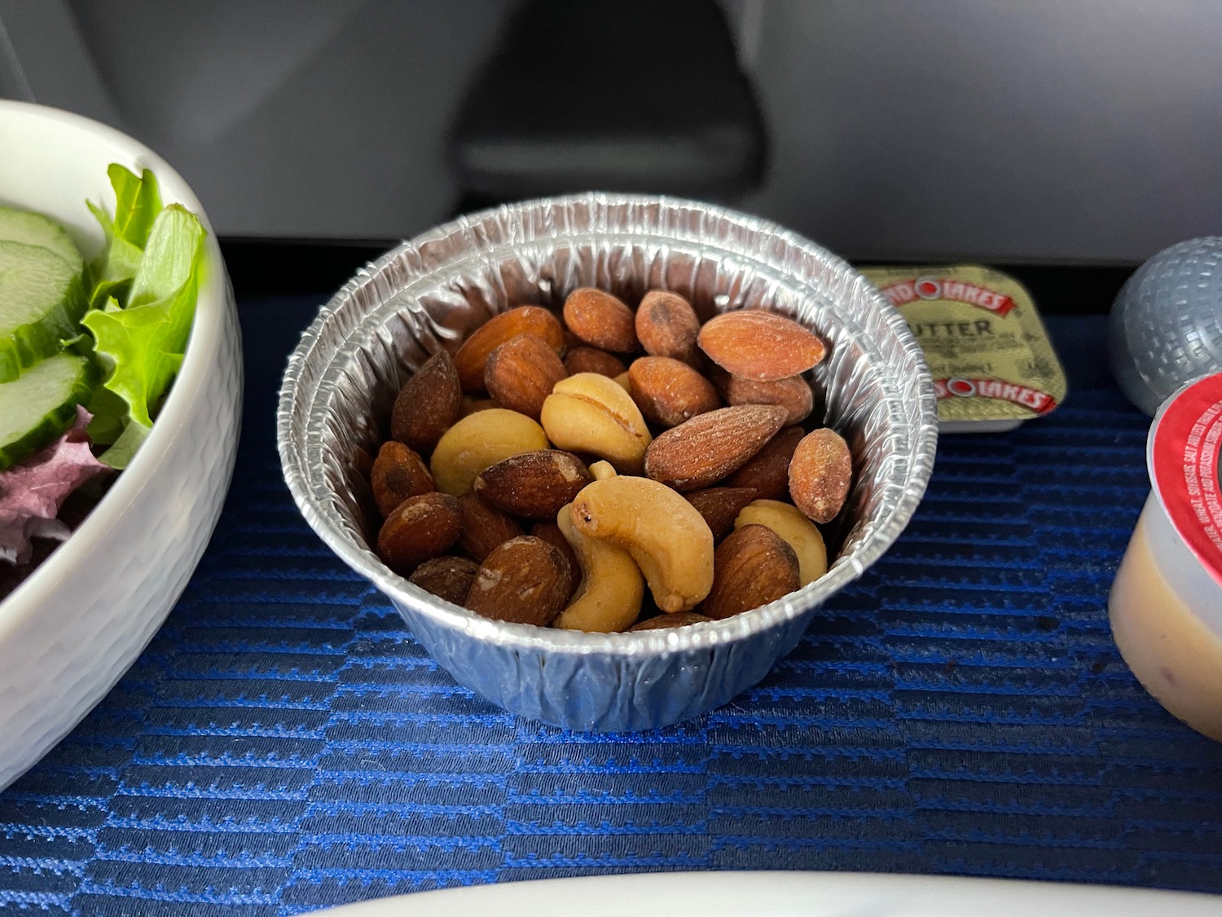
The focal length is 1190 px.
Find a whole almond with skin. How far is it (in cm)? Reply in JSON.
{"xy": [711, 445], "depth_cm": 15.4}
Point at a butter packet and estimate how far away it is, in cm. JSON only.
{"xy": [978, 345], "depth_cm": 18.6}
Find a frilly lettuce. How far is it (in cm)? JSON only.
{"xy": [141, 310], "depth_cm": 14.8}
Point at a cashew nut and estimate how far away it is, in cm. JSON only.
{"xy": [650, 535], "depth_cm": 14.3}
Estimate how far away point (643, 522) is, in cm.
14.4
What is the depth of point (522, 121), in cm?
19.9
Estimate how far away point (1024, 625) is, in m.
0.163
